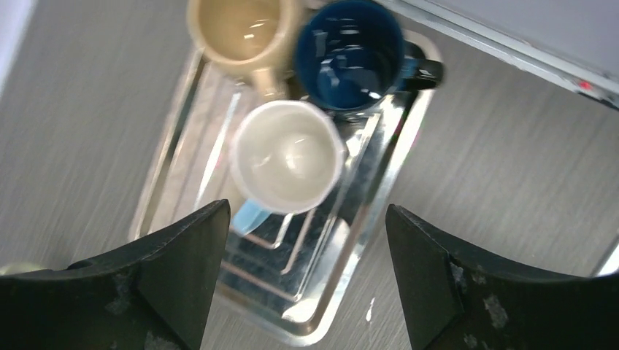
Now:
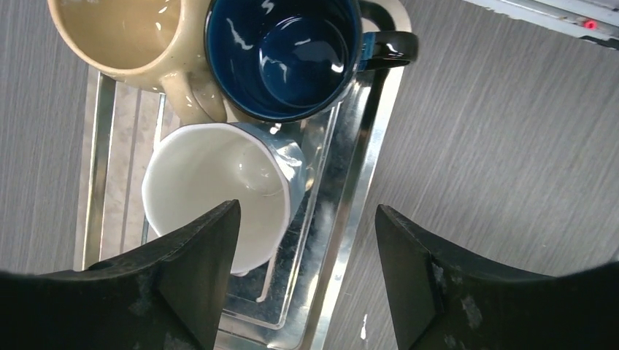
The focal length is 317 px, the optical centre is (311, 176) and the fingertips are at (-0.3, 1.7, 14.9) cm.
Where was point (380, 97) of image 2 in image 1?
[410, 112]
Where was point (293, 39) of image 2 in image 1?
[349, 62]
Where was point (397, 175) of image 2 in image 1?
[416, 179]
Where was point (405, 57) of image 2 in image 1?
[436, 80]
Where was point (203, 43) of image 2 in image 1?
[288, 51]
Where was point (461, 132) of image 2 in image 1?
[471, 151]
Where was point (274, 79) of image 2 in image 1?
[327, 88]
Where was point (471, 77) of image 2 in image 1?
[483, 109]
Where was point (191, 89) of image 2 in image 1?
[273, 82]
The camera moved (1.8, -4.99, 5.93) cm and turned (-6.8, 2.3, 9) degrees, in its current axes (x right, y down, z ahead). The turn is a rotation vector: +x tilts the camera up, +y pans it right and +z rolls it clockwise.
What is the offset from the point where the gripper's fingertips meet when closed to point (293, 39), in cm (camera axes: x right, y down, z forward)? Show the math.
Match in image 1: (349, 62)
Lens distortion: small
Corrected for the turn = (349, 62) rotated by (6.8, -2.3, -9) degrees = (316, 14)
Shift in y = 14 - 39 = -25 px
Pixels from centre = 14 - 176 = -162 px
Depth = (focal length × move down - pixels from centre × move ahead) / shift = (317 × (-4.99) - (-162) × 5.93) / (-25) = (-1581.83 - (-960.66)) / (-25) = -621.17 / (-25) = 24.8 cm
Right of the camera = (x - centre x) × depth / focal length = (293 - 311) × 24.8 / 317 = -1.4 cm
Down from the camera = (y - centre y) × depth / focal length = (39 - 176) × 24.8 / 317 = -10.7 cm
From the fingertips = (right, down, depth) - fingertips = (-1.4, -10.7, 24.8) - (-0.3, 1.7, 14.9) = (-1.1, -12.4, 9.9) cm
Would closing now pinch that exact spot? no
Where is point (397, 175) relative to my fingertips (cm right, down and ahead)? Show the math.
Match in image 1: (416, 179)
Lens distortion: small
Corrected for the turn = (416, 179) rotated by (6.8, -2.3, -9) degrees = (399, 126)
Shift in y = 126 - 175 = -49 px
Pixels from centre = 126 - 176 = -50 px
Depth = (focal length × move down - pixels from centre × move ahead) / shift = (317 × (-4.99) - (-50) × 5.93) / (-49) = (-1581.83 - (-296.5)) / (-49) = -1285.33 / (-49) = 26.2 cm
Right of the camera = (x - centre x) × depth / focal length = (397 - 311) × 26.2 / 317 = 7.1 cm
Down from the camera = (y - centre y) × depth / focal length = (175 - 176) × 26.2 / 317 = -0.1 cm
From the fingertips = (right, down, depth) - fingertips = (7.1, -0.1, 26.2) - (-0.3, 1.7, 14.9) = (7.4, -1.8, 11.3) cm
Would closing now pinch that exact spot? no
